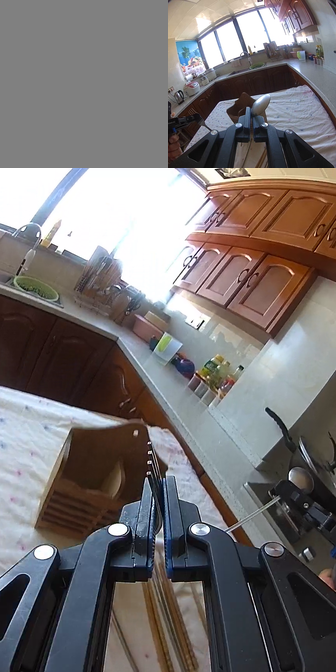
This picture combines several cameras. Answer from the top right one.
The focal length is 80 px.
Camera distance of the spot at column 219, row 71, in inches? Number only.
81.2
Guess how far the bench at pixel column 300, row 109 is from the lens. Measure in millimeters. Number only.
345
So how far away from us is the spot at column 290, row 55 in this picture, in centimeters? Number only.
144.8
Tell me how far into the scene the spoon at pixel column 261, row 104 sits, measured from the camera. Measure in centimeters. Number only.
10.1
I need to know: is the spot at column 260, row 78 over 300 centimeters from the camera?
No
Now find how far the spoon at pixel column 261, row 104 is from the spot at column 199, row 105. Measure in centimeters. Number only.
132.3
